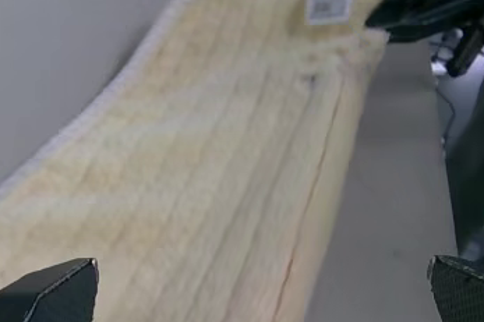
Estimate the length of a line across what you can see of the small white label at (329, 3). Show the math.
Physical size ≈ 3.1 cm
Edges: (307, 3), (352, 3)
Size in the image = 352 − 307 = 45 px
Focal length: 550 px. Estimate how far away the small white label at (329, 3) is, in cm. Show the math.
Distance from the camera = focal length × physical size / size in the image = 550 × 3.1 / 45 = 37.9 cm
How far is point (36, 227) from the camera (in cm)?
18.7
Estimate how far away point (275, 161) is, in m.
0.254
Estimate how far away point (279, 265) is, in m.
0.207
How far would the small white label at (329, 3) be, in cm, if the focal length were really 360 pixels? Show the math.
Distance from the camera = focal length × physical size / size in the image = 360 × 3.1 / 45 = 24.8 cm
